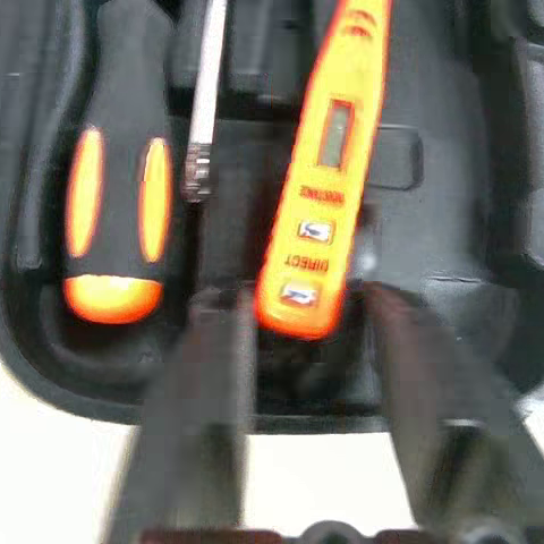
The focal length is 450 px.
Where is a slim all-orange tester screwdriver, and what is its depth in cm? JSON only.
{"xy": [317, 186], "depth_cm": 8.9}
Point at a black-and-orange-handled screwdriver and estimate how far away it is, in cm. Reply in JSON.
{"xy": [115, 204], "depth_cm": 10.3}
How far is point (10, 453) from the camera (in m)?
0.11
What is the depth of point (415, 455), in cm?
6.3
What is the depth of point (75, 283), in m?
0.10
